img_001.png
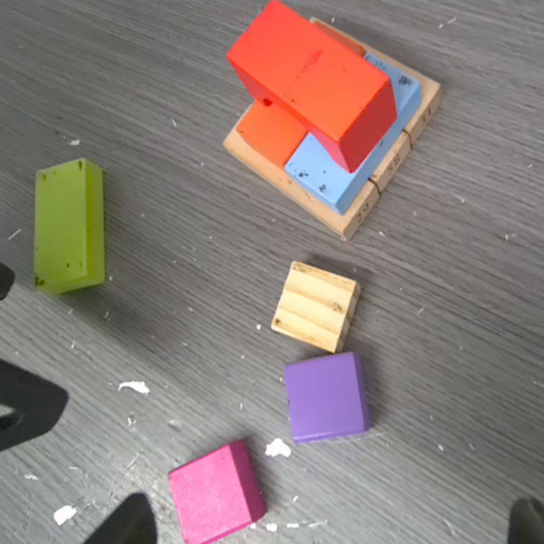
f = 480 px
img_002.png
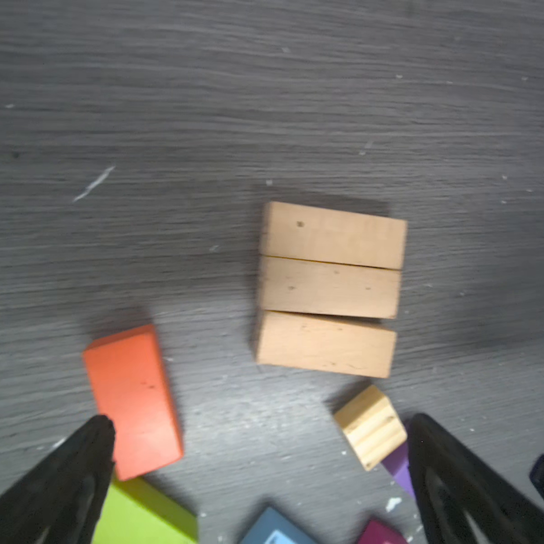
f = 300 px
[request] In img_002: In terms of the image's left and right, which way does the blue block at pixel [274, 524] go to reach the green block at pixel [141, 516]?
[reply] left
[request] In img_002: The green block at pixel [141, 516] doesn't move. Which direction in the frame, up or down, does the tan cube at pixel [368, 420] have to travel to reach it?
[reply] down
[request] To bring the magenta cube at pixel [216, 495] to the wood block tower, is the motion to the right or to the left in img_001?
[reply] right
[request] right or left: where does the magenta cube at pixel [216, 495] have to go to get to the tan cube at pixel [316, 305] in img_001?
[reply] right
